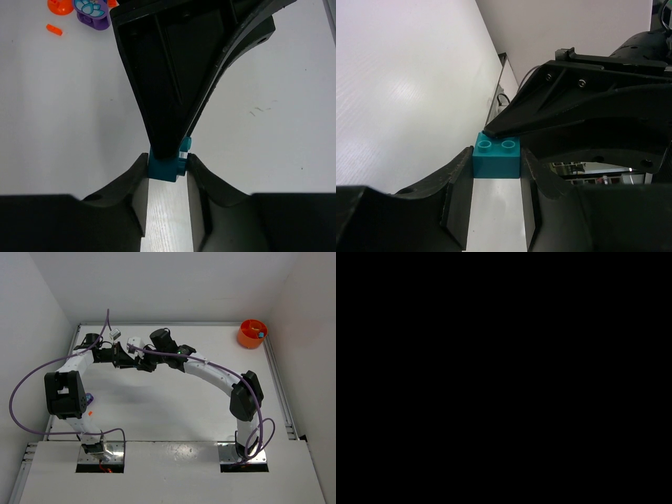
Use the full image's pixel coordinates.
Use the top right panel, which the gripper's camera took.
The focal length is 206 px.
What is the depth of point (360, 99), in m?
0.27
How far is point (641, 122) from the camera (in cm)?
14.8
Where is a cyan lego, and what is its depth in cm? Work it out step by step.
Pixel: (496, 158)
Opposite edges: (472, 154), (519, 154)
Size in pixels = 519 − 472 = 47 px
Physical size ≈ 3.0 cm
Depth = focal length × physical size / size in pixels = 206 × 3.0 / 47 = 13.1 cm
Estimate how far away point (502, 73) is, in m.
0.83
